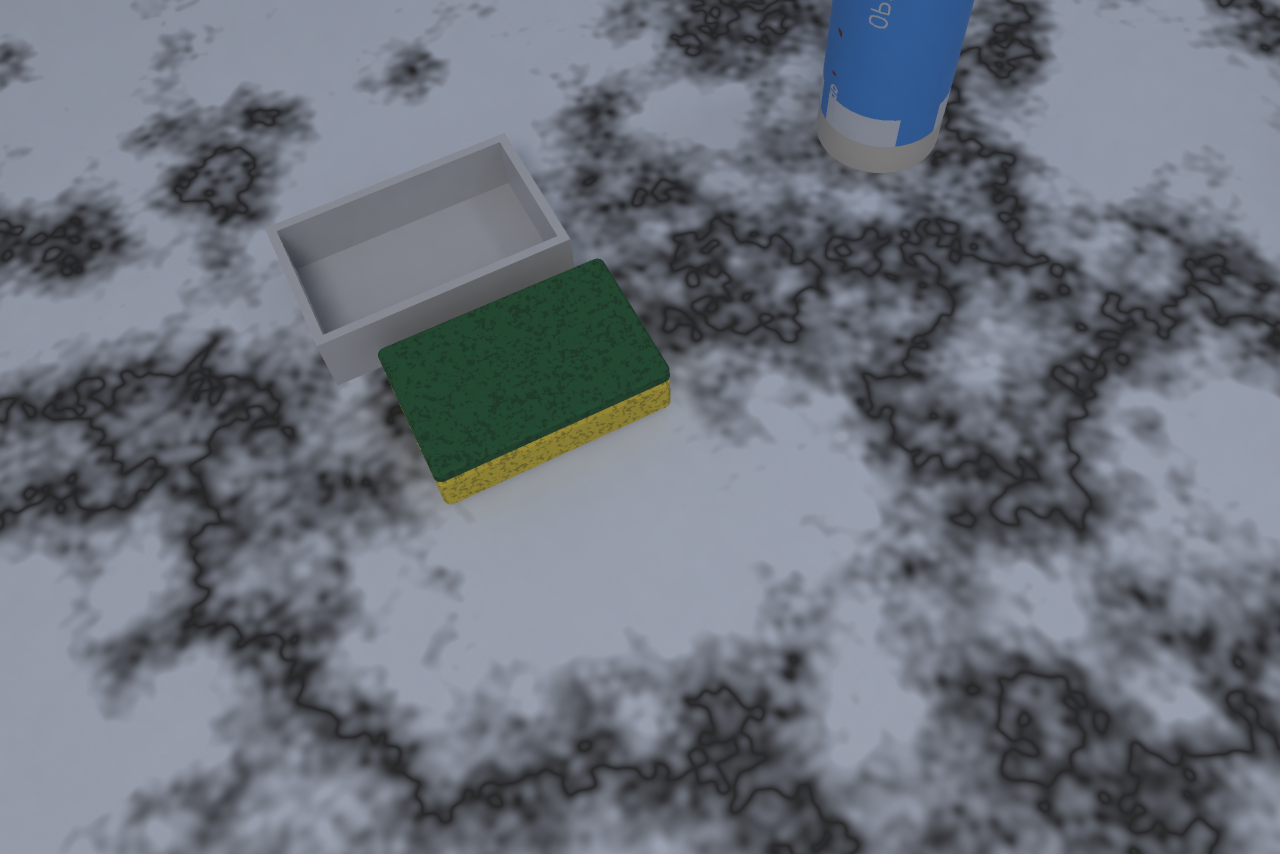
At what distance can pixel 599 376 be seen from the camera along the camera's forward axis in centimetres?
38.2

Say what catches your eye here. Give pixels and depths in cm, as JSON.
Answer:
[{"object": "tray", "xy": [418, 252], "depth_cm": 44.0}]

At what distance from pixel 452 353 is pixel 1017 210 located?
0.23 meters

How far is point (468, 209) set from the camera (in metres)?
0.45

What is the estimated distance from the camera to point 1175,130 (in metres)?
0.46

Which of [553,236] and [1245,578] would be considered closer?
[1245,578]

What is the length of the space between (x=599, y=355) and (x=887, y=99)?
150 mm

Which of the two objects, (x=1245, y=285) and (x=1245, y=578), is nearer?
(x=1245, y=578)

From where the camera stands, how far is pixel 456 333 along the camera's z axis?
15.51 inches

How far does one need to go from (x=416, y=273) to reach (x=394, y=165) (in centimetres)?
6.2

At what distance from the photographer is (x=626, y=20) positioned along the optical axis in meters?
0.51

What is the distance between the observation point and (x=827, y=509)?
0.38m

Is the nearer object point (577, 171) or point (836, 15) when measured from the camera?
point (836, 15)

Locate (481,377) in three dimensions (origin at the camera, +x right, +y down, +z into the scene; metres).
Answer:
(-0.055, -0.017, 0.384)

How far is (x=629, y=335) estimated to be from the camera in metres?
0.39

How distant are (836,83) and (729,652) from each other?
0.733 feet

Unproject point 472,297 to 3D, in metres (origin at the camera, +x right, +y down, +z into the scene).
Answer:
(-0.062, -0.048, 0.410)

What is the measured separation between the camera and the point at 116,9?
524 millimetres
